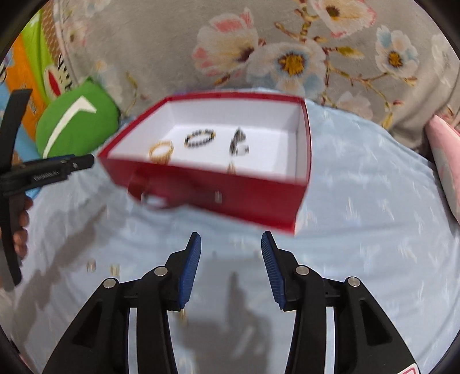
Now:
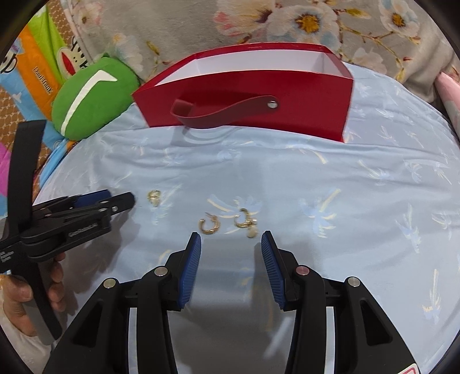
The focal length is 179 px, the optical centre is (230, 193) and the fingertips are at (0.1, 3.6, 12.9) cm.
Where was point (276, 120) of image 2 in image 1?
[225, 208]
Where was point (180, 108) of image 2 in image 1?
[135, 188]
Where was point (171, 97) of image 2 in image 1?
[128, 170]
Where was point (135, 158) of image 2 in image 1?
[101, 220]
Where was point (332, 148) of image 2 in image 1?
[281, 241]
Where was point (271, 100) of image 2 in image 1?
[218, 194]
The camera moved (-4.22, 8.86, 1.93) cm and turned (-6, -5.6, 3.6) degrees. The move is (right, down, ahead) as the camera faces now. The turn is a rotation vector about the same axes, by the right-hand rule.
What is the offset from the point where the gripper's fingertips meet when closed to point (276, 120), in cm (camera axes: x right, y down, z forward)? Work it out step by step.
Same point in image 1: (225, 208)
Lens distortion: too large to triangulate
Estimated depth ~ 21.4 cm
Right of the camera ~ 5.9 cm
Down from the camera ~ -9.4 cm
Offset = (right, down, depth) - fingertips = (5.9, -9.4, 21.4) - (0.1, 3.6, 12.9) = (5.8, -13.0, 8.5) cm
Between the fingers? no
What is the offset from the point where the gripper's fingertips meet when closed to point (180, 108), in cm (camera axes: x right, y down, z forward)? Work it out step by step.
Same point in image 1: (135, 188)
Lens distortion: too large to triangulate
Estimated depth ~ 21.5 cm
Right of the camera ~ -6.8 cm
Down from the camera ~ -11.5 cm
Offset = (right, down, depth) - fingertips = (-6.8, -11.5, 21.5) - (0.1, 3.6, 12.9) = (-6.9, -15.1, 8.6) cm
Between the fingers? no
